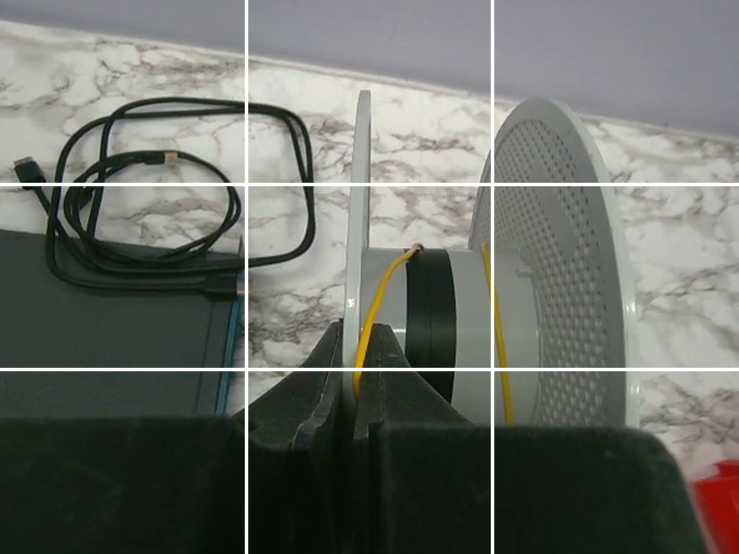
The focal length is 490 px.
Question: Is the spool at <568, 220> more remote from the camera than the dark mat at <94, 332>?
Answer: no

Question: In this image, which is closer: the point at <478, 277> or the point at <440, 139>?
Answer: the point at <478, 277>

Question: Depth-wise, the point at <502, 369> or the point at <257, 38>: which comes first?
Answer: the point at <502, 369>

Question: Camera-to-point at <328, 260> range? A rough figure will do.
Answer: 51 cm

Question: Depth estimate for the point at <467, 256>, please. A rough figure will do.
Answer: 19 cm

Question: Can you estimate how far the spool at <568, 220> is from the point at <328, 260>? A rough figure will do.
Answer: 38 cm

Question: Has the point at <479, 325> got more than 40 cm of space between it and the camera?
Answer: no

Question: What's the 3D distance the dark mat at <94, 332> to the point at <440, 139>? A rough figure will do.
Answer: 42 cm

